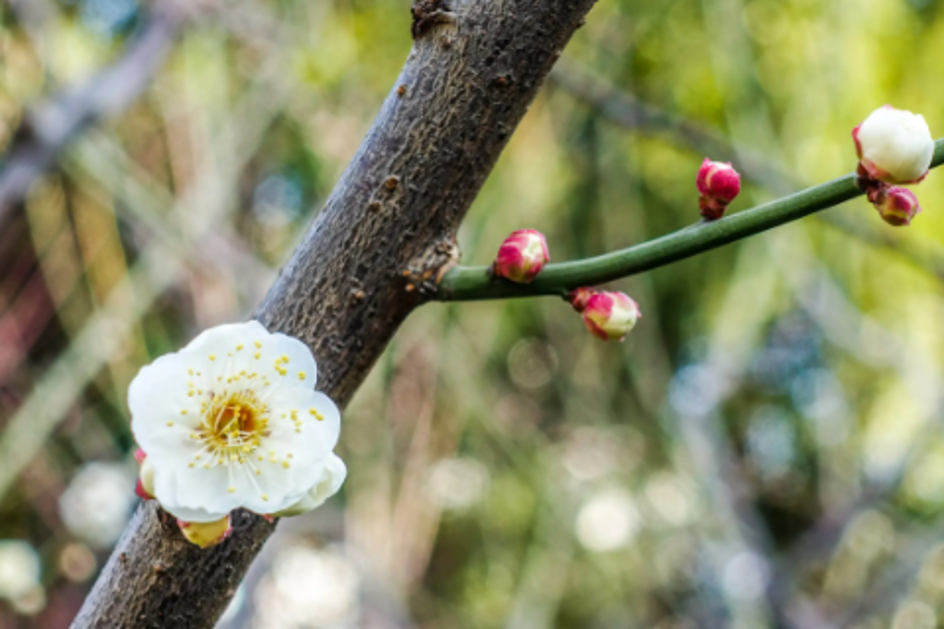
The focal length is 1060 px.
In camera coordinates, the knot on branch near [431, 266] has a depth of 11.0 cm.
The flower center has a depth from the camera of 12.8 cm.
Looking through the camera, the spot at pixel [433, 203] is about 11.1 cm away.
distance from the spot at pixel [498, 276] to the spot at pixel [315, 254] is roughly 1.9 cm
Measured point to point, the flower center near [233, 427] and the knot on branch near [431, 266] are 3.5 cm apart.
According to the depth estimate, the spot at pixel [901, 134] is 10.7 cm from the camera.
